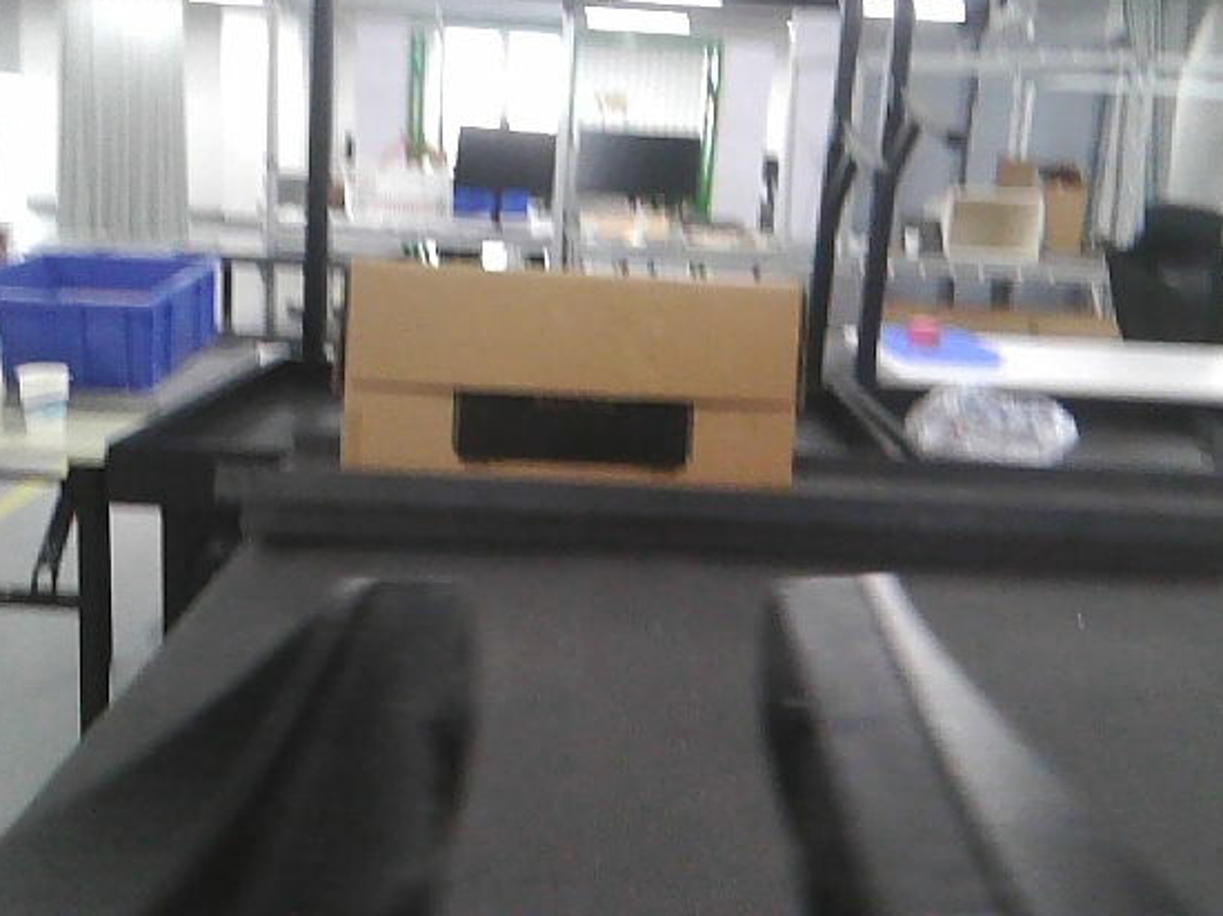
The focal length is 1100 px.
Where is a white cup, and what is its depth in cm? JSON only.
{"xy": [43, 383], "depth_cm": 155.5}
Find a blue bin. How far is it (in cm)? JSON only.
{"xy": [123, 316], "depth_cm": 166.1}
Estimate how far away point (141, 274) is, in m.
1.972
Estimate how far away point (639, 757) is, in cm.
76.1
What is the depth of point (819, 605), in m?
0.092
